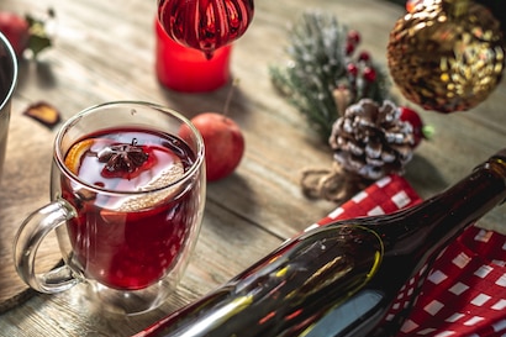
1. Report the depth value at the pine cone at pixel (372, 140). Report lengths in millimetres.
751 mm
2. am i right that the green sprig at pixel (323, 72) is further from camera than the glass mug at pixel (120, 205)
Yes
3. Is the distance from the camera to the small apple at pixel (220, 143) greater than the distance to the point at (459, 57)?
Yes
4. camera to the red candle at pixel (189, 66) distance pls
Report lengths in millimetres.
830 mm
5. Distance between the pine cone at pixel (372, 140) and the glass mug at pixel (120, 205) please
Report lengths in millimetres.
205 mm
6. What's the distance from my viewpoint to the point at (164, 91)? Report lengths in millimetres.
850 mm
